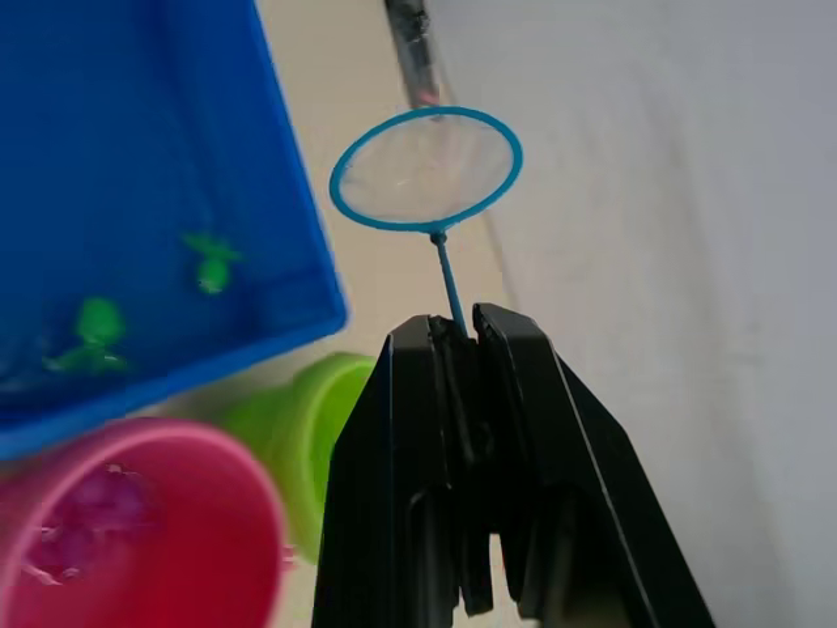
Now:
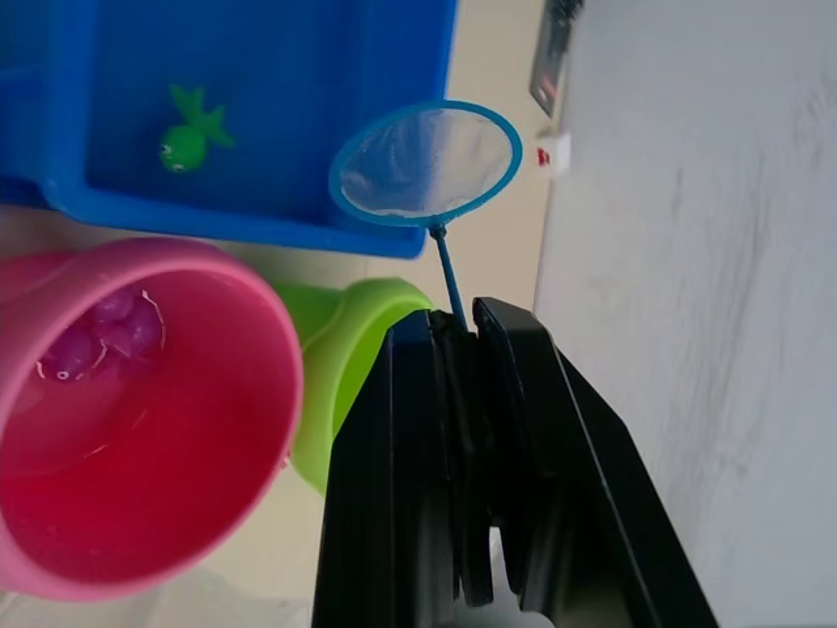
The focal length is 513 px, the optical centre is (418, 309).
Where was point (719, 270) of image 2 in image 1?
[656, 192]
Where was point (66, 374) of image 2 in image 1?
[74, 570]
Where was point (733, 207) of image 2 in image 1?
[641, 132]
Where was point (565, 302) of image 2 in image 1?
[532, 282]
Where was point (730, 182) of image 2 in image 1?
[628, 112]
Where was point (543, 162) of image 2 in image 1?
hidden
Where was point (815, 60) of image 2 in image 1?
out of view
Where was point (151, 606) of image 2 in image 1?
out of view
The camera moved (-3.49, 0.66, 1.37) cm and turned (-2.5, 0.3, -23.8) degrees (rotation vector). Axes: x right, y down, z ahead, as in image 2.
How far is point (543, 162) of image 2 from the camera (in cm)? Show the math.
In image 1: hidden, so can't triangulate
Estimated depth ≈ 59.8 cm
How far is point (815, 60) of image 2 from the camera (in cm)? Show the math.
In image 1: out of view, so can't triangulate
Estimated depth ≈ 53.7 cm
